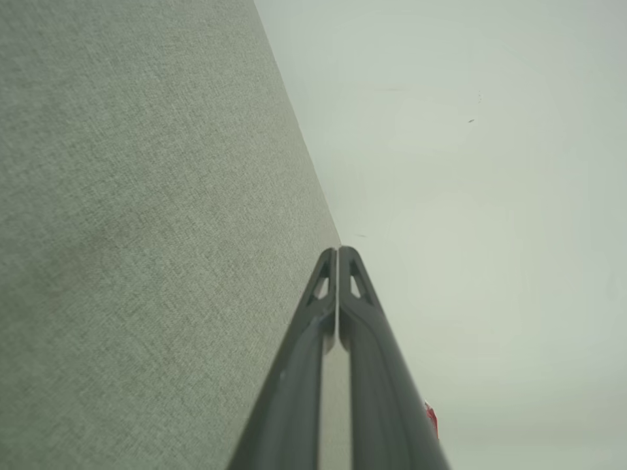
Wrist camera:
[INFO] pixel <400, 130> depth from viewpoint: 44.8 centimeters
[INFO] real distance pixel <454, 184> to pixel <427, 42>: 19.4 centimeters
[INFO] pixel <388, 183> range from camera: 48.8 centimeters
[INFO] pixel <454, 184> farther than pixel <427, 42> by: 6.6 centimeters
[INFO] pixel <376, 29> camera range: 41.1 centimeters
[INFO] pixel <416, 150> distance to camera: 45.4 centimeters
